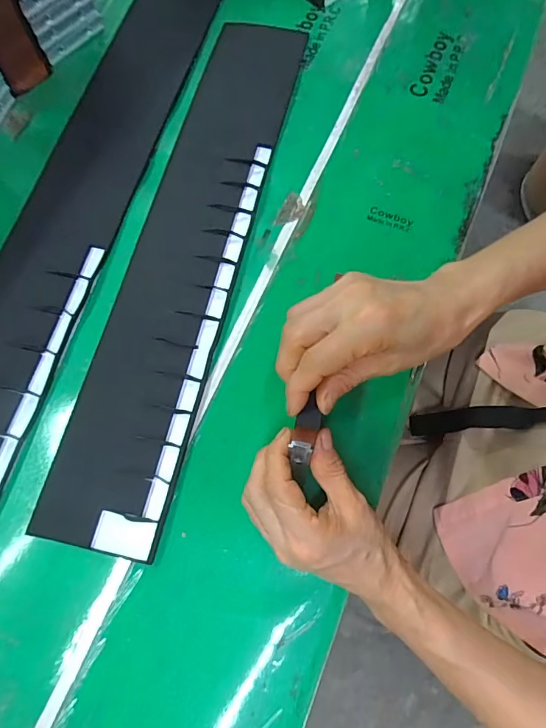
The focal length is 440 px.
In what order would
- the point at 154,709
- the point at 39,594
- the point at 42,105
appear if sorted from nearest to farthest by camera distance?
the point at 154,709, the point at 39,594, the point at 42,105

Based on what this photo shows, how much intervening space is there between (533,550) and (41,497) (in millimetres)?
380

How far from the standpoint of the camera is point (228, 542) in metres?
0.313

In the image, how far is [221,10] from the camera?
1.792 feet

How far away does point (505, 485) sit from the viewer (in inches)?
14.11

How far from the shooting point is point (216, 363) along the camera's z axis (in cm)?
36.4

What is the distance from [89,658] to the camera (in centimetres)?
28.3

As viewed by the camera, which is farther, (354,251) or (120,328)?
(354,251)

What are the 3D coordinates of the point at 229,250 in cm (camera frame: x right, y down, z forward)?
(-4.0, -10.1, 40.3)

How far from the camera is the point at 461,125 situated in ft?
1.554

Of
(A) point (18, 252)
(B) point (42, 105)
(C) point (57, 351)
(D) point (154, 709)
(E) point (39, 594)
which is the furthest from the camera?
(B) point (42, 105)

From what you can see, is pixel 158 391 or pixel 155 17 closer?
pixel 158 391

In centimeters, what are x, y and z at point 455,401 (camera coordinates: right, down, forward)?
(19.0, 4.0, 45.7)

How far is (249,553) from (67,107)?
1.615 feet

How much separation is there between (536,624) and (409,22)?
1.999 ft

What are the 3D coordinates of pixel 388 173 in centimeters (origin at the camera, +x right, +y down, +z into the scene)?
(11.4, -18.6, 44.8)

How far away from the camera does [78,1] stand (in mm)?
497

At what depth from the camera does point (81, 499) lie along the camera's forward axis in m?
0.321

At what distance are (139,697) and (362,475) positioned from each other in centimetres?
21.2

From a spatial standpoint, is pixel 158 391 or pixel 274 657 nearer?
pixel 274 657

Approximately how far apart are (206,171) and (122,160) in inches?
3.81

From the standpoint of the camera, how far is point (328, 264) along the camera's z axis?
0.408 meters

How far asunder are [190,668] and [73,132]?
0.490 metres
